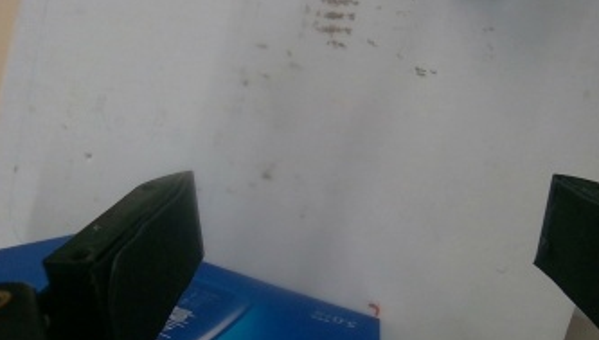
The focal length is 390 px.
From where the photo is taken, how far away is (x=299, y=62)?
31.0 cm

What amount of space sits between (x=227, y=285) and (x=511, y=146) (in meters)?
0.237

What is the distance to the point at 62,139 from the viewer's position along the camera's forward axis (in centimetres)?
34.7

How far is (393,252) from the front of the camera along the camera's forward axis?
30.0cm

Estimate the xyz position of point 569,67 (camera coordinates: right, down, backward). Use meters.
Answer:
(0.200, -0.076, -0.274)

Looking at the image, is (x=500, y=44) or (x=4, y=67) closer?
(x=500, y=44)

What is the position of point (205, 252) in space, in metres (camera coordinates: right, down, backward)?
(-0.076, 0.068, -0.327)

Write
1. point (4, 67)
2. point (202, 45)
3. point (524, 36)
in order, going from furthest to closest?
point (4, 67) → point (202, 45) → point (524, 36)

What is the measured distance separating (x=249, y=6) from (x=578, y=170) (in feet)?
0.928

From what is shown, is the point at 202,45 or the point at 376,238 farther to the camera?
the point at 202,45

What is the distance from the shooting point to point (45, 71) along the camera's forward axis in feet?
1.142

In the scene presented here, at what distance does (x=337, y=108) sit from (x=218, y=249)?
14.9cm

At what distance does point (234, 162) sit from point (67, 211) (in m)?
0.154

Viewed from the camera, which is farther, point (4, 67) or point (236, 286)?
point (4, 67)

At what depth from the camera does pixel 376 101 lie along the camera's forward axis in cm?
30.0

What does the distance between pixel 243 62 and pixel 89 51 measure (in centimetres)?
13.3

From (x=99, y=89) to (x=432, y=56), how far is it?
272mm

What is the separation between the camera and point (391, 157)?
29.9cm

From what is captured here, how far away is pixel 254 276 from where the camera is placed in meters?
0.320

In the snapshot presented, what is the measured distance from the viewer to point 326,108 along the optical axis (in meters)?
0.307

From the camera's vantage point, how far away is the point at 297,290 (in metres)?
0.314

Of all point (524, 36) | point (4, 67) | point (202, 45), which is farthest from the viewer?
point (4, 67)

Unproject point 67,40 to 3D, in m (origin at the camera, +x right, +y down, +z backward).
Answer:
(-0.193, -0.108, -0.344)
